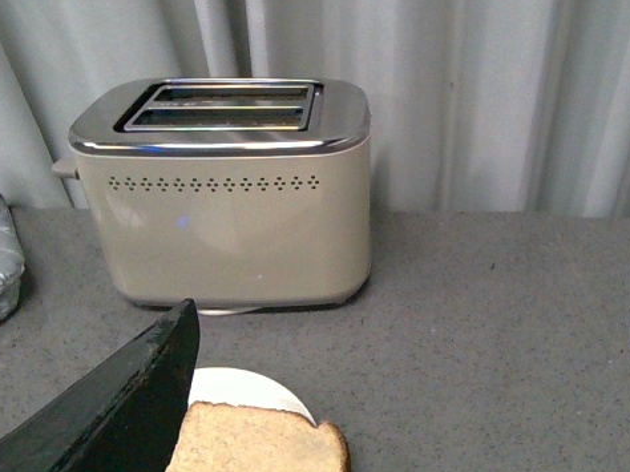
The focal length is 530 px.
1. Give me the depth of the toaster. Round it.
42 cm
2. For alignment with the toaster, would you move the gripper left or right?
left
